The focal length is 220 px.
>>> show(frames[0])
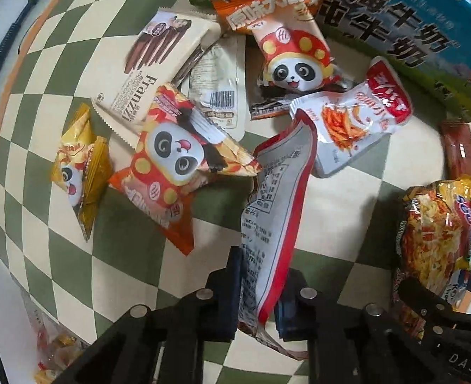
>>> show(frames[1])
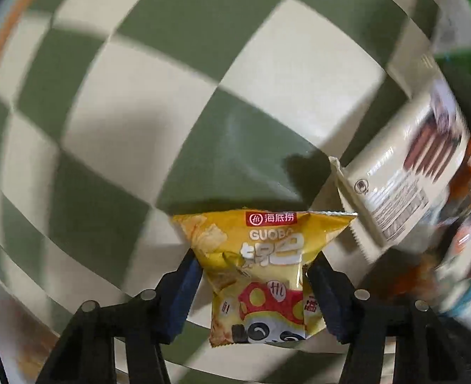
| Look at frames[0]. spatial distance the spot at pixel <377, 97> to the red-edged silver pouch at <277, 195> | 0.12 m |
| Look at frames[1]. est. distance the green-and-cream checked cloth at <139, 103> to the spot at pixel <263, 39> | 0.06 m |
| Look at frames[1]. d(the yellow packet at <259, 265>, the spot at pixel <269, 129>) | 0.06 m |
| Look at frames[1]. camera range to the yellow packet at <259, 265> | 0.09 m |
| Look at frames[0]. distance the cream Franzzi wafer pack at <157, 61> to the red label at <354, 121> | 0.15 m |
